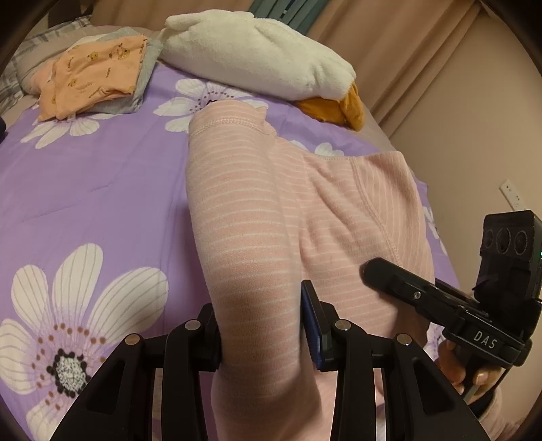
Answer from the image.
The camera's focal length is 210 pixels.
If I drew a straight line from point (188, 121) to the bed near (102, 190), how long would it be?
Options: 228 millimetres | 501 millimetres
228 millimetres
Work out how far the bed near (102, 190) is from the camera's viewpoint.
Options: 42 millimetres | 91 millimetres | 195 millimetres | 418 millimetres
195 millimetres
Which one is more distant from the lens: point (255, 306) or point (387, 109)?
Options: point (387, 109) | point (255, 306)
point (387, 109)
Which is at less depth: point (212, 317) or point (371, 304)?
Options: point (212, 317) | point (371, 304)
point (212, 317)
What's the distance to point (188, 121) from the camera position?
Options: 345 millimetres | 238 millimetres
345 millimetres
